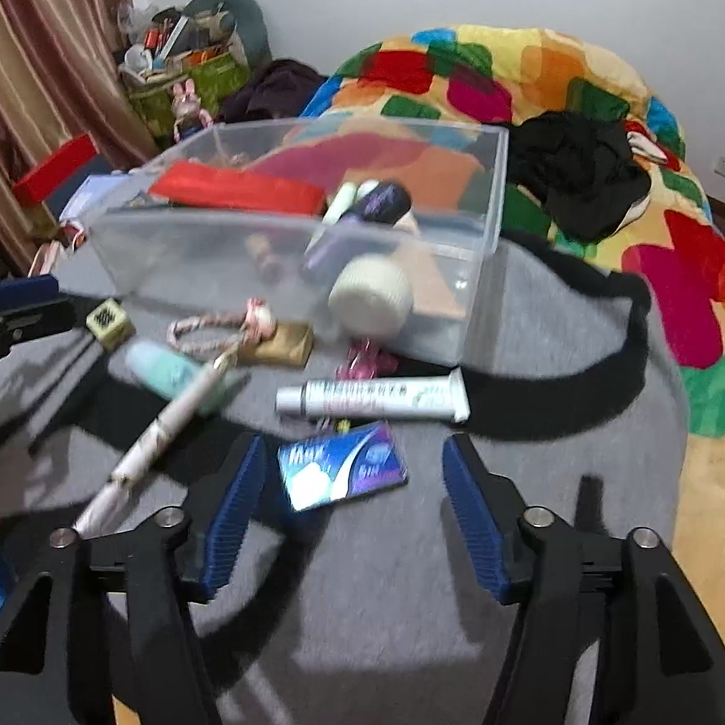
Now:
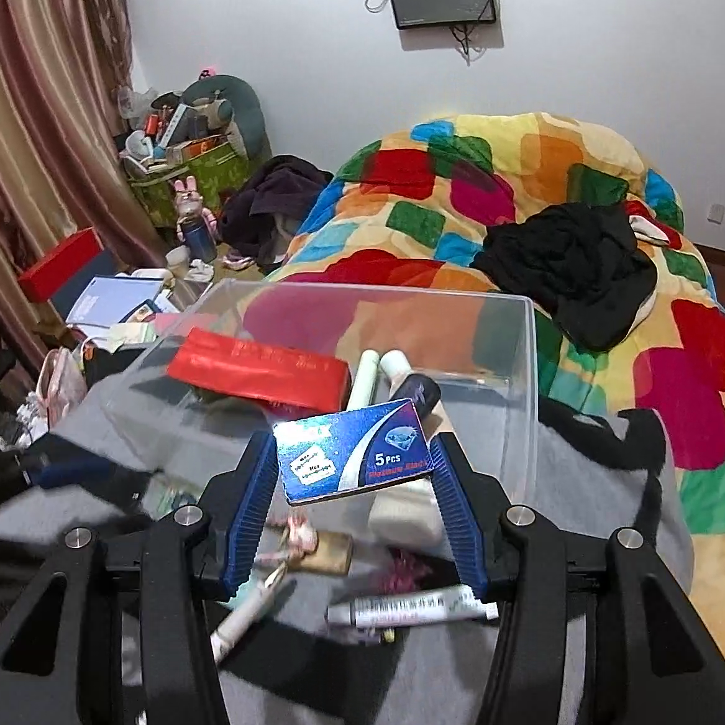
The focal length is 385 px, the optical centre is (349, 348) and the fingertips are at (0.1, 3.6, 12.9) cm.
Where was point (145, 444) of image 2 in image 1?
[121, 267]
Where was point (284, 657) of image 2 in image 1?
[227, 453]
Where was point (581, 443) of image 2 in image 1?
[560, 270]
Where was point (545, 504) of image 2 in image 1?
[521, 322]
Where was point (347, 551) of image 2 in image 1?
[306, 341]
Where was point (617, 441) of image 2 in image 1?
[599, 276]
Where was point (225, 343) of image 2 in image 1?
[207, 171]
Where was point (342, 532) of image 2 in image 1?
[303, 321]
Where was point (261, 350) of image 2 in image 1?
[241, 175]
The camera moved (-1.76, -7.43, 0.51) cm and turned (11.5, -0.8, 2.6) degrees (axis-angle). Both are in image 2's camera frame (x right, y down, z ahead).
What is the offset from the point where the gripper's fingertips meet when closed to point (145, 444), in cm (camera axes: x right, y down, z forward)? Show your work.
Match in image 1: (121, 267)
Lens distortion: too large to triangulate
Depth ~ 22.8 cm
Right of the camera ~ -13.8 cm
Down from the camera ~ 6.5 cm
From the fingertips = (right, down, depth) - fingertips = (-13.8, 6.5, 22.8) - (0.1, 3.6, 12.9) = (-13.9, 2.9, 9.9) cm
Between the fingers? no
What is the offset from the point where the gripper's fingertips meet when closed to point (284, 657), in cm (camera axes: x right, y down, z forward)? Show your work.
Match in image 1: (227, 453)
Lens distortion: too large to triangulate
Depth ~ 14.7 cm
Right of the camera ~ -3.3 cm
Down from the camera ~ 15.8 cm
From the fingertips = (right, down, depth) - fingertips = (-3.3, 15.8, 14.7) - (0.1, 3.6, 12.9) = (-3.4, 12.2, 1.8) cm
Between the fingers? no
